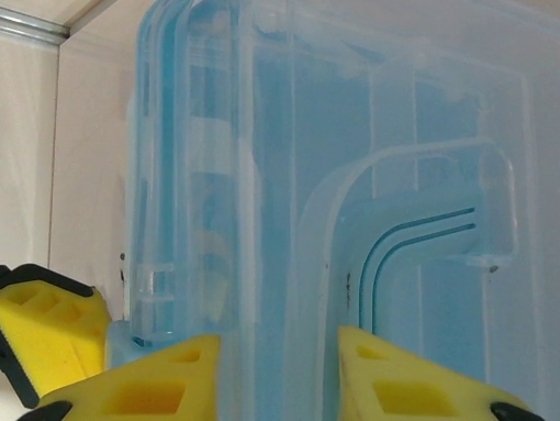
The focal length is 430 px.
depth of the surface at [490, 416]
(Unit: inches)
2.4 inches
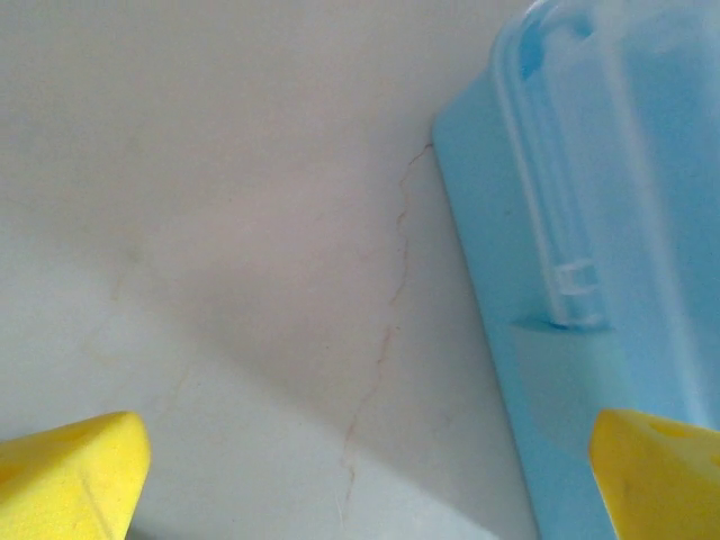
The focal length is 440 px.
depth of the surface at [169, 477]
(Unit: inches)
6.9 inches
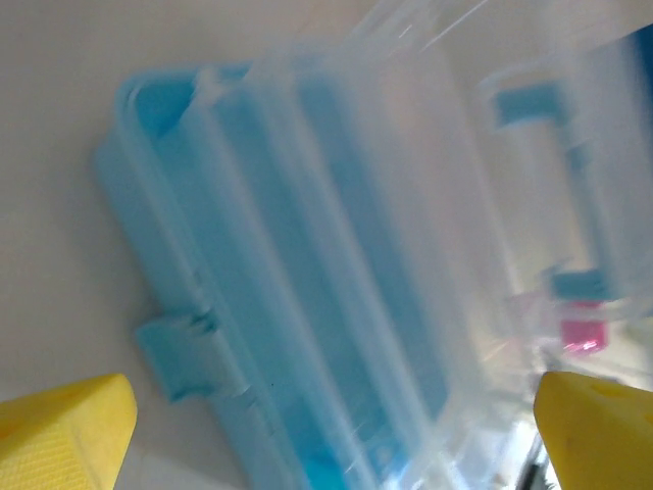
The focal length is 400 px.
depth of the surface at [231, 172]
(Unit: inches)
11.0 inches
